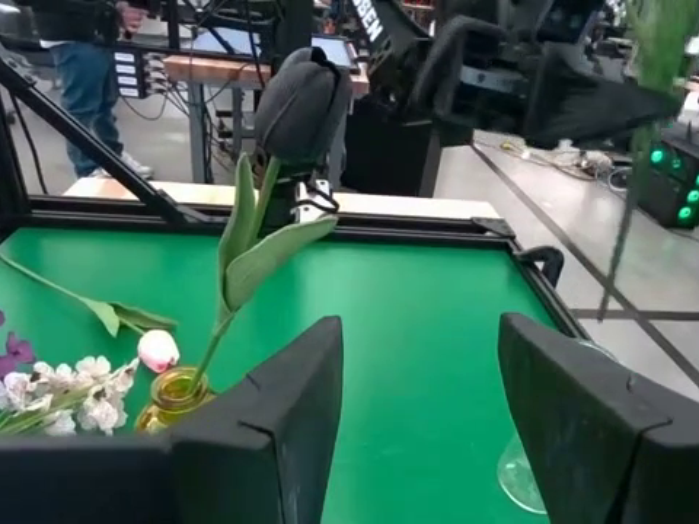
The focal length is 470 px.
From where the picture was taken, the spot at pixel 150,323 is about five hundred seventy millimetres away.
From where the picture was taken, the spot at pixel 374,443 is about four hundred forty-nine millimetres away.
From where the picture was taken, the spot at pixel 557,386 is about seventy-six millimetres away.
From where the picture was taken, the spot at pixel 200,232 is about seven hundred ninety millimetres away.
From where the picture was taken, the spot at pixel 344,443 is about four hundred forty-six millimetres away.
